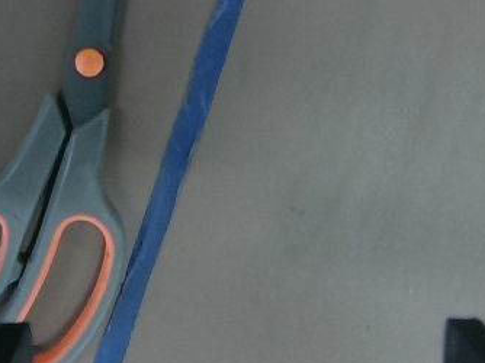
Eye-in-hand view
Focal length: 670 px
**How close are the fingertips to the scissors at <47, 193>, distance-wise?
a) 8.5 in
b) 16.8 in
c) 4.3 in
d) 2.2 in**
c

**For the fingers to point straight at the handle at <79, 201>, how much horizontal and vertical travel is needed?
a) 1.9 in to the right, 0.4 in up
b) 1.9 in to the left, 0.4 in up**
b

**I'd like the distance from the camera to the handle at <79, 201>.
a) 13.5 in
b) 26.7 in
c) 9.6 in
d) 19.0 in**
c

